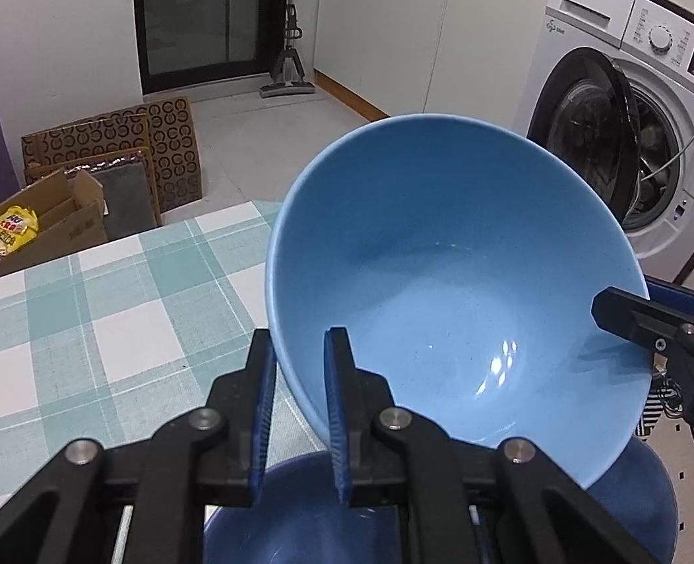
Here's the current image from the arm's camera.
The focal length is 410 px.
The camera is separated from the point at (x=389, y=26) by 1.3 metres.
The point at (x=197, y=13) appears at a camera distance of 1.4 metres.
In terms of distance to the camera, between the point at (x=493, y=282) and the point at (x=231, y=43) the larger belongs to the point at (x=231, y=43).
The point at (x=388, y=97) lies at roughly 1.5 metres from the camera.
